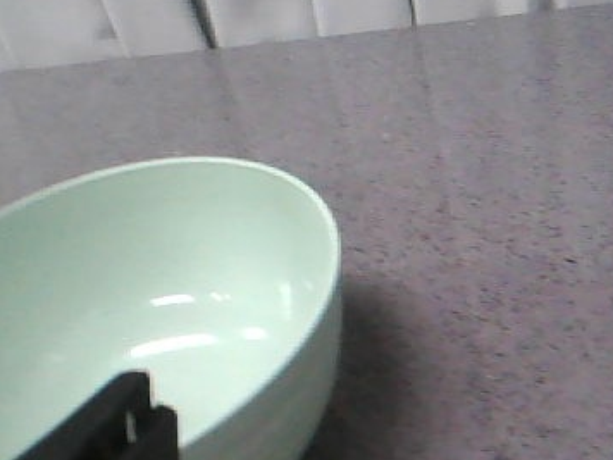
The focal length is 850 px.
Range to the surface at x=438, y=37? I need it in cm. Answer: around 72.9 centimeters
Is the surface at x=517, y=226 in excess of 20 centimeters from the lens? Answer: yep
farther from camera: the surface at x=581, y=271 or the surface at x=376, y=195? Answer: the surface at x=376, y=195
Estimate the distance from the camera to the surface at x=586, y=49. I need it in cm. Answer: around 65.0 centimeters
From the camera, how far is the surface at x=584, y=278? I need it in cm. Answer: around 43.1 centimeters
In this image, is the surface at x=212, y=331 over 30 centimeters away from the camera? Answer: yep
